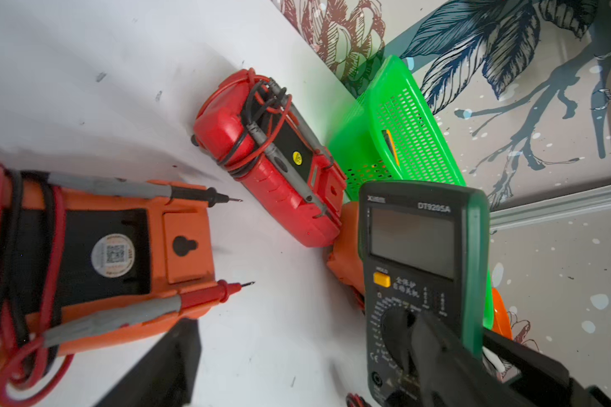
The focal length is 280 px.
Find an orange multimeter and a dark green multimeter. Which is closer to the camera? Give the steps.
Orange multimeter: at (152, 234), depth: about 16.0 cm
Dark green multimeter: at (423, 229), depth: about 18.0 cm
Comparison: 16.0 < 18.0
Answer: orange multimeter
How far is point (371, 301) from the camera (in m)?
0.216
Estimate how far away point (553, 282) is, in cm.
72.4
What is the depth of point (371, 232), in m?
0.212
